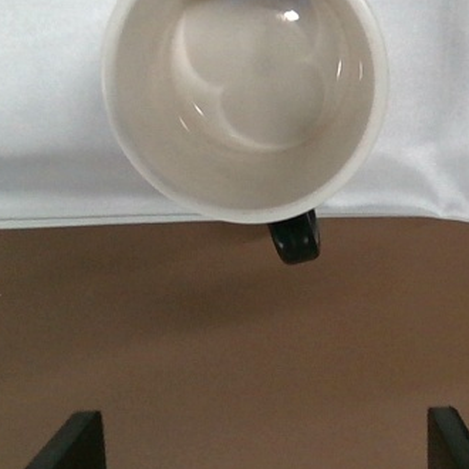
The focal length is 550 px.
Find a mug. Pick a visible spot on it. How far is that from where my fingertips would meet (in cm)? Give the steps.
Where the fingertips would meet: pixel (267, 417), depth ≈ 16.4 cm
Mug: pixel (245, 66), depth ≈ 25.5 cm
Forward = object depth - fingertip depth = 25.5 - 16.4 = 9.1 cm
Right of the fingertips ≈ -1.6 cm
Down from the fingertips ≈ -13.0 cm
Total distance = sqrt(forward^2 + right^2 + down^2) = sqrt(9.1^2 + (-1.6)^2 + (-13.0)^2) = 15.9 cm
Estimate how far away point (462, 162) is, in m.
0.270
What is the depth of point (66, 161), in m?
0.272
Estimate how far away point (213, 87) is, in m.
0.259
